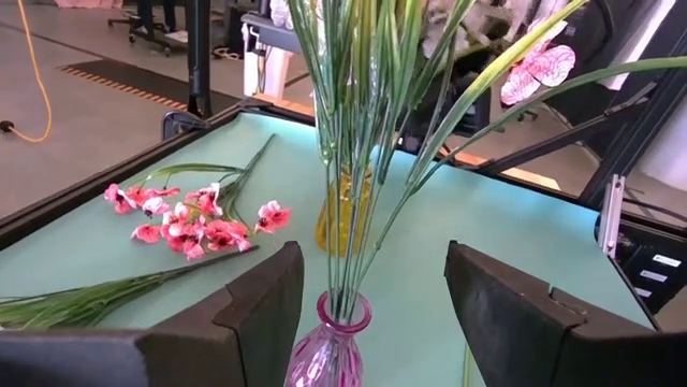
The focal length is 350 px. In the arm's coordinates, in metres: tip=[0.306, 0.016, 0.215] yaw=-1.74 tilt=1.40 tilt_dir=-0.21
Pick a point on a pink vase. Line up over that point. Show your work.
Pink vase: pixel (326, 349)
Going straight down, the gripper lands: below the image
Offset right in the image ~ 0.008 m
Offset up in the image ~ 0.071 m
Image right, in the arm's axes = (cos(yaw), sin(yaw)) = (cos(-1.74), sin(-1.74)) = (-0.168, -0.986)
Image up, in the arm's axes = (-sin(yaw), cos(yaw)) = (0.986, -0.168)
Move = offset right * image right + offset up * image up = 0.008 * (-0.168, -0.986) + 0.071 * (0.986, -0.168) = (0.069, -0.020) m
Target = tip + move = (0.306, 0.016) + (0.069, -0.020) = (0.375, -0.004) m
Distance to move = sqrt(0.069**2 + (-0.020)**2) = 0.072 m
Lined up already (within 0.02 m)? 0.072 >= 0.02, so no
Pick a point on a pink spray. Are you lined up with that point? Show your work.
Pink spray: pixel (184, 215)
Going straight down, the gripper lands: below the image
Offset right in the image ~ -0.150 m
Offset up in the image ~ 0.224 m
Image right, in the arm's axes = (cos(yaw), sin(yaw)) = (cos(-1.74), sin(-1.74)) = (-0.168, -0.986)
Image up, in the arm's axes = (-sin(yaw), cos(yaw)) = (0.986, -0.168)
Move = offset right * image right + offset up * image up = -0.150 * (-0.168, -0.986) + 0.224 * (0.986, -0.168) = (0.246, 0.110) m
Target = tip + move = (0.306, 0.016) + (0.246, 0.110) = (0.552, 0.126) m
Distance to move = sqrt(0.246**2 + 0.110**2) = 0.269 m
Lined up (within 0.02 m)? 0.269 >= 0.02, so no
